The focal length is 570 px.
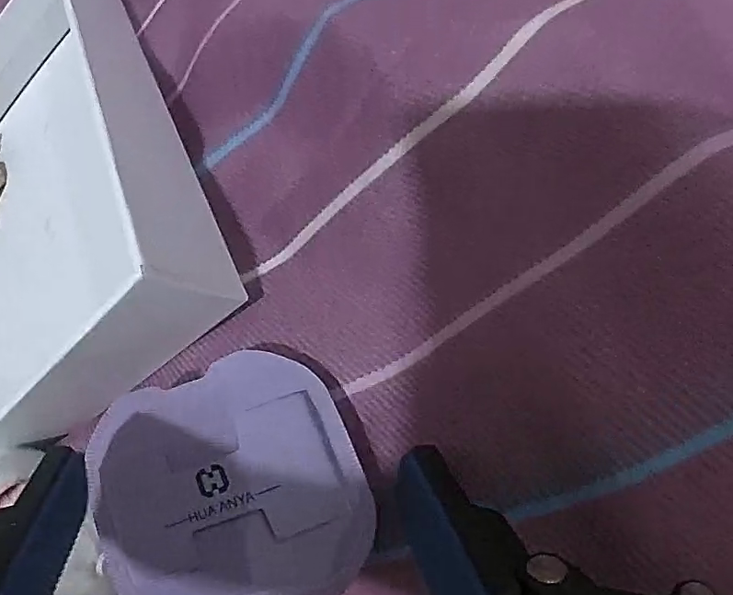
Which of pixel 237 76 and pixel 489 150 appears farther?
pixel 237 76

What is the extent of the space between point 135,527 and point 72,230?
0.443ft

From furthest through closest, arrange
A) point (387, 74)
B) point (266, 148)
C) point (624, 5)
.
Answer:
point (266, 148) > point (387, 74) > point (624, 5)

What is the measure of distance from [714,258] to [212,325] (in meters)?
0.123

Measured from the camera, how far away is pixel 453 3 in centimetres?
12.0

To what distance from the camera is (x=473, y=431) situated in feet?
0.378

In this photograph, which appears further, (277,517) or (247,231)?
(247,231)

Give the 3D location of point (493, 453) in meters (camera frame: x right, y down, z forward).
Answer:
(0.027, 0.032, 0.112)

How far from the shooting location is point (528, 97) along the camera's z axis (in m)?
0.109

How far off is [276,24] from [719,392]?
147 millimetres

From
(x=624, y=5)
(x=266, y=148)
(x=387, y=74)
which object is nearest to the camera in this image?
(x=624, y=5)

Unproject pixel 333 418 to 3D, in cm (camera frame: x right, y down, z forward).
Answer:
(-0.7, 2.8, 12.9)

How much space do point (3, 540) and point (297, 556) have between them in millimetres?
64

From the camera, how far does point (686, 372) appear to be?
9.0 cm

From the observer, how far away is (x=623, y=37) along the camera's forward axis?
0.099 meters

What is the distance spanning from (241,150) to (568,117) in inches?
3.90

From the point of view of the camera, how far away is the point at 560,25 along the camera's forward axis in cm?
10.6

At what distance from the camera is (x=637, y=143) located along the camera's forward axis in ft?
0.317

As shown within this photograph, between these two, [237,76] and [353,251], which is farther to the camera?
[237,76]

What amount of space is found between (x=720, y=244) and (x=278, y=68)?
0.405 feet

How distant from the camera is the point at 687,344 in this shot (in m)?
0.090

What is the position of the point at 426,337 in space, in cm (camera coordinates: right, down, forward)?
(1.3, 0.9, 12.3)

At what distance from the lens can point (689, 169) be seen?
9.1cm
